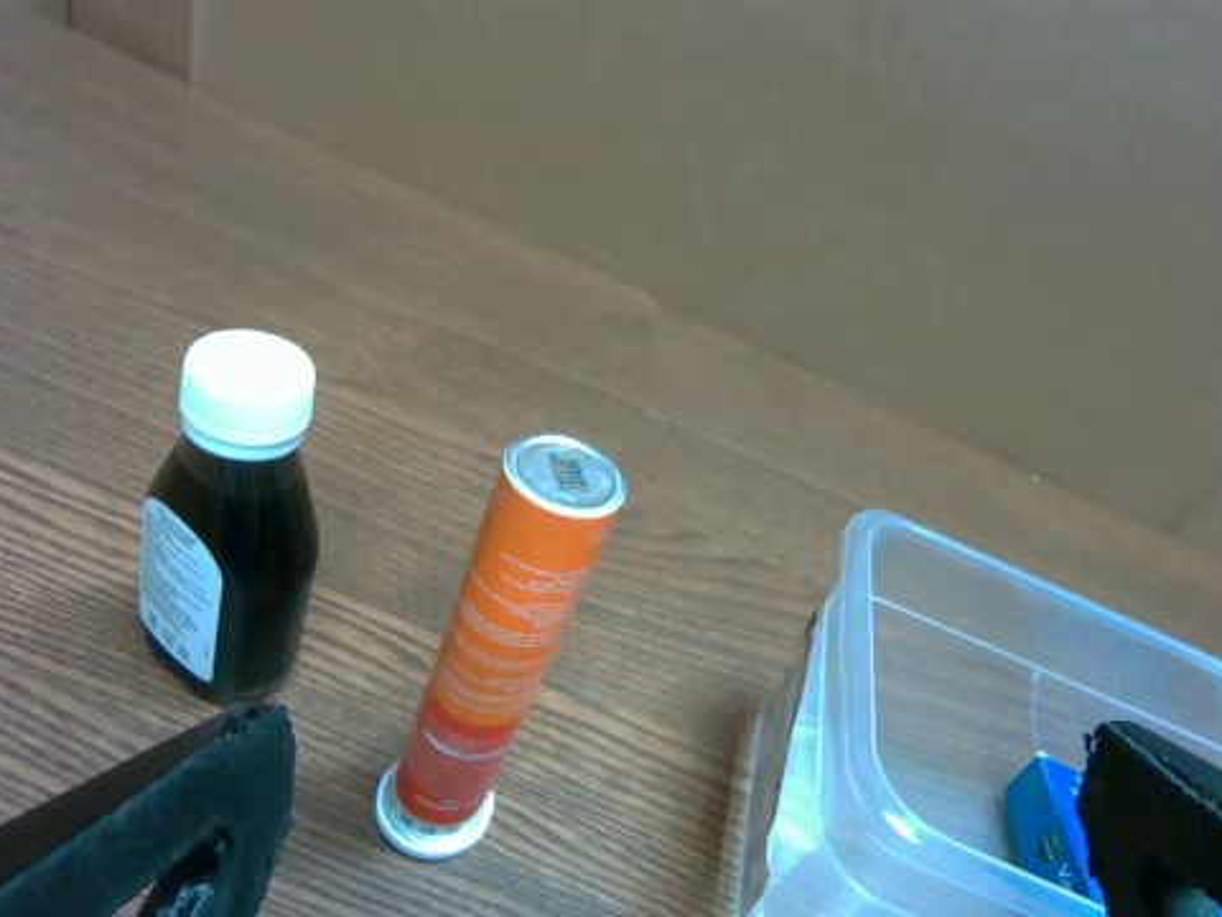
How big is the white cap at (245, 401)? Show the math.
Physical size ≈ 3.4 cm
Edge pixels: (241, 460), (251, 330)
Size in the image = √((251 − 241)² + (460 − 330)²) = 130 px
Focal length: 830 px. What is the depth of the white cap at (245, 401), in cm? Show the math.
Depth = focal length × physical size ÷ size in the image = 830 × 3.4 ÷ 130 = 21.7 cm
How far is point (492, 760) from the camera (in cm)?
21.7
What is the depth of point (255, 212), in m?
0.489
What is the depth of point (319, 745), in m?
0.254
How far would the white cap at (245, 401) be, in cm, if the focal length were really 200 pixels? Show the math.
Depth = focal length × physical size ÷ size in the image = 200 × 3.4 ÷ 130 = 5.2 cm
